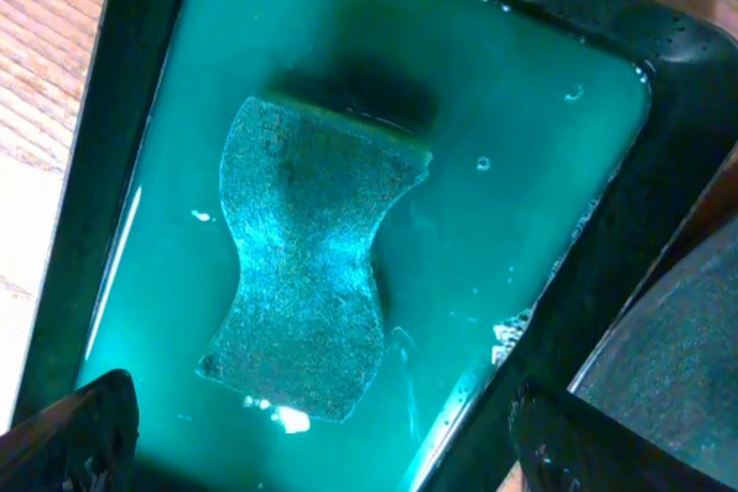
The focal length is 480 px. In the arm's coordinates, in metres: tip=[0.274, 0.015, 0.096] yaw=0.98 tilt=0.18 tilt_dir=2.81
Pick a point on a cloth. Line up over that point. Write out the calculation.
Cloth: pixel (314, 258)
Going straight down, the gripper lands at: (331, 261)
Offset right in the picture ~ -0.006 m
Offset up in the picture ~ 0.001 m
Picture right, in the arm's axes = (cos(yaw), sin(yaw)) = (cos(0.98), sin(0.98)) = (0.557, 0.830)
Picture up, in the arm's axes = (-sin(yaw), cos(yaw)) = (-0.830, 0.557)
Move = offset right * picture right + offset up * picture up = -0.006 * (0.557, 0.830) + 0.001 * (-0.830, 0.557) = (-0.004, -0.004) m
Target = tip + move = (0.274, 0.015) + (-0.004, -0.004) = (0.270, 0.011) m
Distance to move = sqrt((-0.004)**2 + (-0.004)**2) = 0.006 m
Lined up to begin with (within 0.02 m)? 0.006 < 0.02, so yes
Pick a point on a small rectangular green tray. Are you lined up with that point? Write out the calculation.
Small rectangular green tray: pixel (87, 185)
Going straight down, the gripper lands at: (331, 261)
Offset right in the picture ~ -0.087 m
Offset up in the picture ~ 0.026 m
Picture right, in the arm's axes = (cos(yaw), sin(yaw)) = (cos(0.98), sin(0.98)) = (0.557, 0.830)
Picture up, in the arm's axes = (-sin(yaw), cos(yaw)) = (-0.830, 0.557)
Move = offset right * picture right + offset up * picture up = -0.087 * (0.557, 0.830) + 0.026 * (-0.830, 0.557) = (-0.070, -0.058) m
Target = tip + move = (0.274, 0.015) + (-0.070, -0.058) = (0.204, -0.043) m
Distance to move = sqrt((-0.070)**2 + (-0.058)**2) = 0.091 m
Lined up (within 0.02 m)? 0.091 >= 0.02, so no
